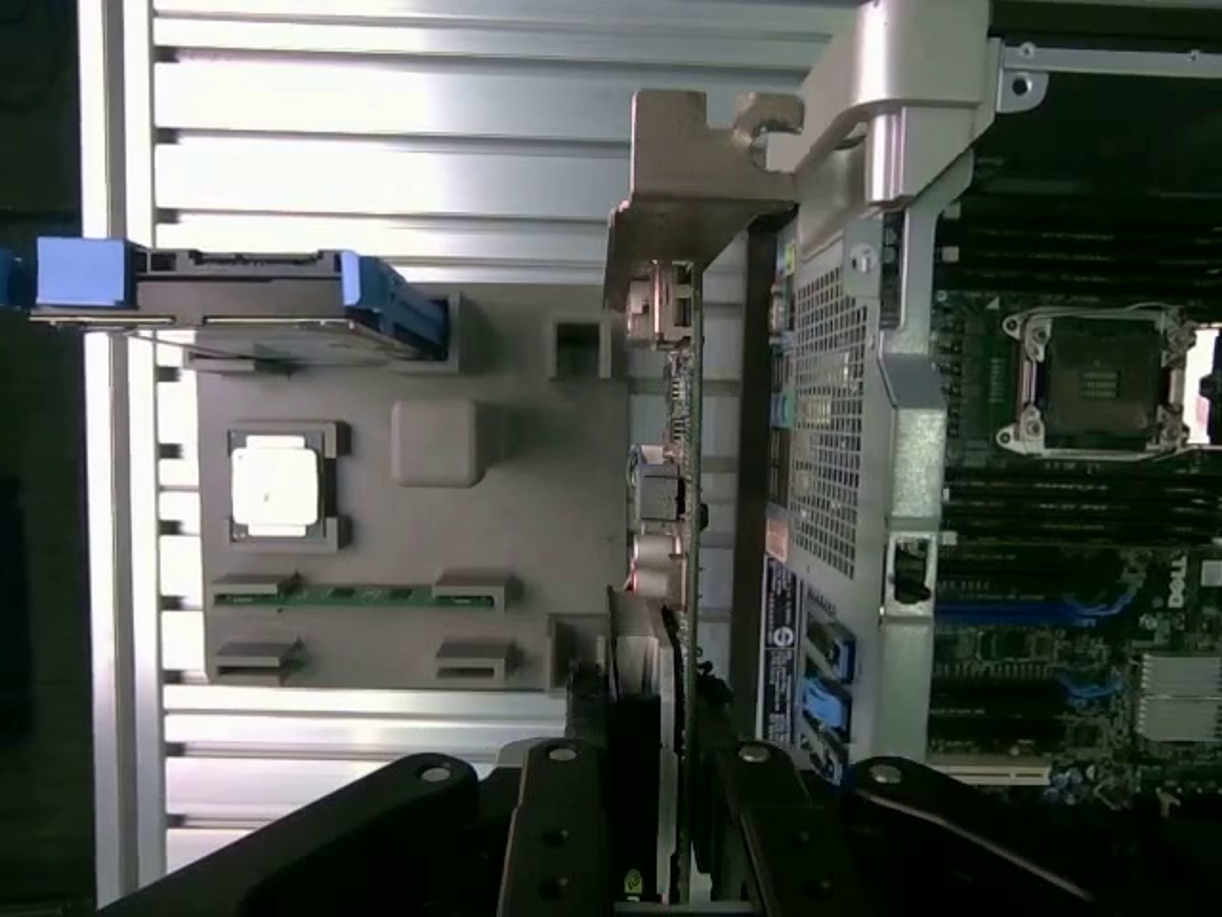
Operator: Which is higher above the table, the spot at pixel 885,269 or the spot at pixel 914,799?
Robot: the spot at pixel 914,799
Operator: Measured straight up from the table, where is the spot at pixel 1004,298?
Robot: about 0.0 centimeters
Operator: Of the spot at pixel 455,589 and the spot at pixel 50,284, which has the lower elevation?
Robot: the spot at pixel 455,589
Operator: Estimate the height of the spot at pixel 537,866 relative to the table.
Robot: about 30.6 centimeters
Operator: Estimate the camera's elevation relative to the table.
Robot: about 38.0 centimeters
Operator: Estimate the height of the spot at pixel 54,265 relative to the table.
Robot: about 15.8 centimeters
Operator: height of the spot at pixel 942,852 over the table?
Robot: about 29.3 centimeters
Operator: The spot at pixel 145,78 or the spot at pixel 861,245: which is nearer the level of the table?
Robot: the spot at pixel 145,78
